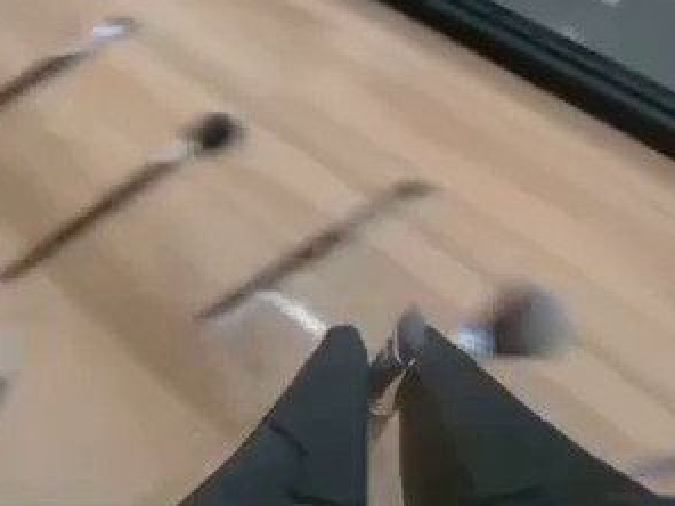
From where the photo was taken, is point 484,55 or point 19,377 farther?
point 484,55

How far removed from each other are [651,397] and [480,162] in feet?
0.490

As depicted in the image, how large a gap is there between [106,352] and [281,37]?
0.768ft

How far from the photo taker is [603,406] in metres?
0.330

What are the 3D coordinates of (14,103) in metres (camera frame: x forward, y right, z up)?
(0.432, -0.194, 0.090)

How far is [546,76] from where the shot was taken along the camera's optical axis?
1.452 ft

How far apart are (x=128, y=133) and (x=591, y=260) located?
26.1 cm

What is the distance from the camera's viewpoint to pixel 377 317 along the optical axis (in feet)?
1.160

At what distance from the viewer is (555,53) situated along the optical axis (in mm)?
446

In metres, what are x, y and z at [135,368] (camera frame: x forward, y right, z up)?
(0.337, -0.093, -0.053)

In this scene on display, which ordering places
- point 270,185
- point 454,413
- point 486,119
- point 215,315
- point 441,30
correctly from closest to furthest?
point 454,413, point 215,315, point 270,185, point 486,119, point 441,30

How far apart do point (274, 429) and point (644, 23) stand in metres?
1.894

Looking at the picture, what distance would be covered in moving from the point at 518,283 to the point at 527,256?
0.017 m

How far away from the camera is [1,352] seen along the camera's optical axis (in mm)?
340

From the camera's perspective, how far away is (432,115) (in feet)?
1.408

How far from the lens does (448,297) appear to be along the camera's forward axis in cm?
36.1

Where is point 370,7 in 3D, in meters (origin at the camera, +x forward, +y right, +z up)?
(0.484, 0.021, 0.162)

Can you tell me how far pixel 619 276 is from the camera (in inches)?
14.52

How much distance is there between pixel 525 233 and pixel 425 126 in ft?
0.289

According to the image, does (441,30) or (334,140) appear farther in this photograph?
(441,30)

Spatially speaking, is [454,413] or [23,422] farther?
[23,422]

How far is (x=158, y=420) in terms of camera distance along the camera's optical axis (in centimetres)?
32.3

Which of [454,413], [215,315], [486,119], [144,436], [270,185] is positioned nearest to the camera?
[454,413]
